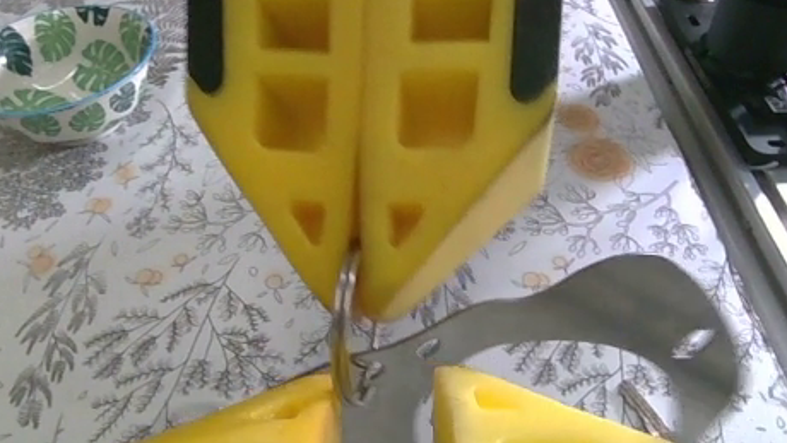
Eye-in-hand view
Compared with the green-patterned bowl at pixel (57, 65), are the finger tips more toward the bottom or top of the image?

The finger tips are closer to the bottom edge than the green-patterned bowl at pixel (57, 65).

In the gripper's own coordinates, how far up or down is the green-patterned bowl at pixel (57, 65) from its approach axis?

The up/down move of the end effector in its own frame that lines it up with the green-patterned bowl at pixel (57, 65) is 0.07 m down.

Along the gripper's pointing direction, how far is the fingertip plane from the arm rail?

Only counting the approach direction, the arm rail is forward of the fingertip plane by 0.28 m.

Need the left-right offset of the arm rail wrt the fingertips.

Taken left-right from the claw, the arm rail is located 0.24 m to the right.

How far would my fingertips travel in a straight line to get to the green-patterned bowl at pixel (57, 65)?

Straight-line range from the fingertips to the green-patterned bowl: 0.44 m.

